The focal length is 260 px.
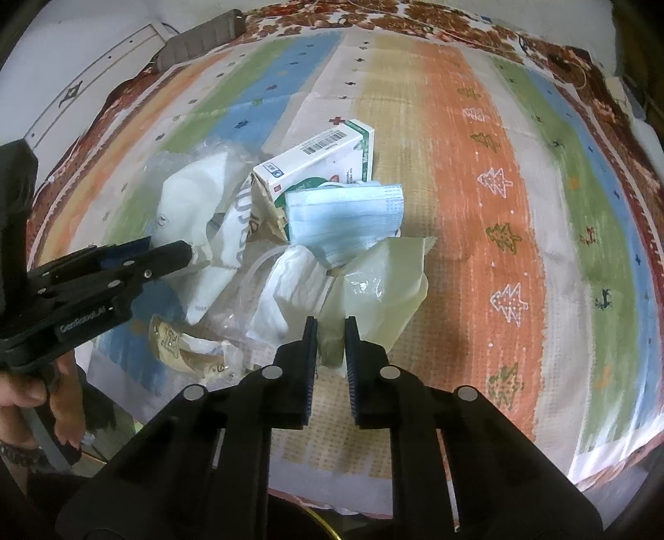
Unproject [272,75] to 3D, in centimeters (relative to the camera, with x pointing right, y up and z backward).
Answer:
(-11.0, 35.9, -38.5)

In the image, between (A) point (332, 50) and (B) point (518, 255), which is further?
(A) point (332, 50)

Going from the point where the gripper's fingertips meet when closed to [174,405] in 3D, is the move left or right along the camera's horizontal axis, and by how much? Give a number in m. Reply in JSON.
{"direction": "left", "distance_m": 0.046}

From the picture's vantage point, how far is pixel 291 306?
0.138 meters

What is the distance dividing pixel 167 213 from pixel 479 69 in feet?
1.981

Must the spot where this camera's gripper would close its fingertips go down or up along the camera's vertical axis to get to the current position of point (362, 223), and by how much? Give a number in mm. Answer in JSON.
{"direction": "up", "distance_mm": 63}

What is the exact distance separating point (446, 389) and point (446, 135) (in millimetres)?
273

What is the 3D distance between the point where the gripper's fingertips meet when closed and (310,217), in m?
0.079

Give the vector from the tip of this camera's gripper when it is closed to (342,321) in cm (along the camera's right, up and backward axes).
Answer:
(0.5, 1.0, 1.3)

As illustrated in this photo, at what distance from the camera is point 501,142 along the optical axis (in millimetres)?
249

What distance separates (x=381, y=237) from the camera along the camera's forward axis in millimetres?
185

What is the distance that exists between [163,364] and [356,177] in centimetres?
23.7

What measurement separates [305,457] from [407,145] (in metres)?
0.308

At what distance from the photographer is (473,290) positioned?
18.1 cm

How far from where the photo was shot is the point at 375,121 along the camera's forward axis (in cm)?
27.7

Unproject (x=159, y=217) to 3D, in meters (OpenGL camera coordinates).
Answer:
(-0.119, 0.032, -0.149)

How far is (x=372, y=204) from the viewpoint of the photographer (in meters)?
0.164

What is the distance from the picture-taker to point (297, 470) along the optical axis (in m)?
0.137

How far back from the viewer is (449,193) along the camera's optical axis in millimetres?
223

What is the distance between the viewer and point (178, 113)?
384 mm

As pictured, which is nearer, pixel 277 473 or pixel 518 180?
pixel 277 473

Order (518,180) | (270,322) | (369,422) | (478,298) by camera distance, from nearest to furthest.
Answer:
(369,422)
(270,322)
(478,298)
(518,180)

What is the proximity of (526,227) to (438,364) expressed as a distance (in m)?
0.166

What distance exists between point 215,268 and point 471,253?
20.1cm

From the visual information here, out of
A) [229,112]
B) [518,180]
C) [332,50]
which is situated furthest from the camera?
[332,50]

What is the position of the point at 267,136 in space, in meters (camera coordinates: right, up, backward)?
(-0.079, 0.160, -0.289)

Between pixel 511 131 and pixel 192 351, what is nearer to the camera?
pixel 192 351
